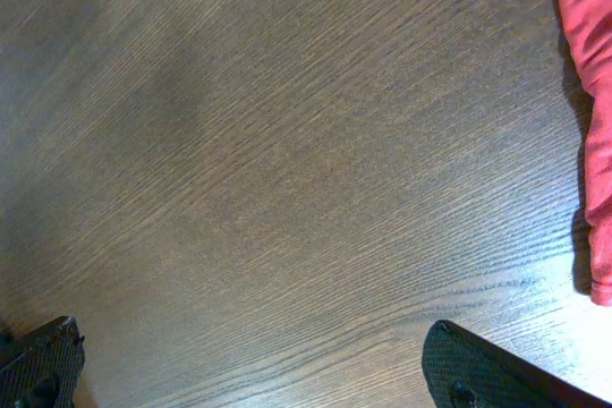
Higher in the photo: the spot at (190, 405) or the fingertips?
The fingertips are higher in the photo.

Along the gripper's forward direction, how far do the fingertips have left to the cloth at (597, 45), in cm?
That'd be 14.4 centimeters.

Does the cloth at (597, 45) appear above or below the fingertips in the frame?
The cloth at (597, 45) appears above the fingertips in the frame.

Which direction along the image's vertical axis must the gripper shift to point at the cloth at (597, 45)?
Up.

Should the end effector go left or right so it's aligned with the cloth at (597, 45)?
Right, I think.

